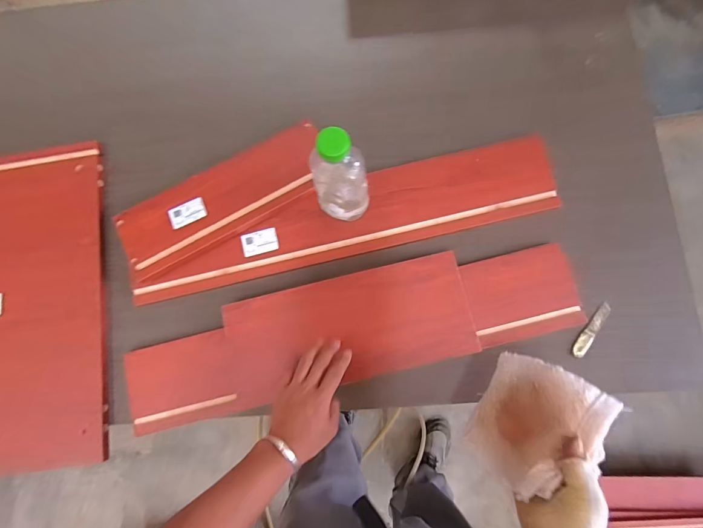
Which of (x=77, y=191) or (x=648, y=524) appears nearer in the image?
(x=77, y=191)

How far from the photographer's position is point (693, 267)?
1206 millimetres

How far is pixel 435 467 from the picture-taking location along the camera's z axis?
1.090 metres

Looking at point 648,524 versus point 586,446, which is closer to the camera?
point 586,446

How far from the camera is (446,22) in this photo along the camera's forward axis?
66.6cm

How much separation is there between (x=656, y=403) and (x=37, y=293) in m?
1.629

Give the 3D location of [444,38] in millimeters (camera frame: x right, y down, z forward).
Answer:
(174, -423, 676)

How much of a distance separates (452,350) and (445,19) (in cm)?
59.6

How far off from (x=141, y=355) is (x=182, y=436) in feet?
2.196

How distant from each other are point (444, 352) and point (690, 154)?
1.329 meters

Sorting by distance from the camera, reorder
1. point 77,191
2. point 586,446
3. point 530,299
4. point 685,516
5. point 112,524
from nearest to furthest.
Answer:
point 586,446, point 530,299, point 77,191, point 685,516, point 112,524

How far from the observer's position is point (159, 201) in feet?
2.122

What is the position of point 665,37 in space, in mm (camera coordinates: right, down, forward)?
(1084, -779, 1242)

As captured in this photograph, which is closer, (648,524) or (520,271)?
(520,271)

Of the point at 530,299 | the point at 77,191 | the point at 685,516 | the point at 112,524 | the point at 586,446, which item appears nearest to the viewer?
the point at 586,446

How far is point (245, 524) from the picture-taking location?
0.405m

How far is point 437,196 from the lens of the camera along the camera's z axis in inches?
25.27

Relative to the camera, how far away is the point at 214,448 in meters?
1.148

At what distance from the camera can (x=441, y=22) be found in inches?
26.31

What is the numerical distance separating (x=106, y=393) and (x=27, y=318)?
0.731 ft

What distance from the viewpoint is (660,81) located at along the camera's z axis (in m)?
1.255

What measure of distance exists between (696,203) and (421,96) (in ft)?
3.796

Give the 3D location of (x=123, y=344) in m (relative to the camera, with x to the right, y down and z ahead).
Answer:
(-0.411, 0.144, 0.648)
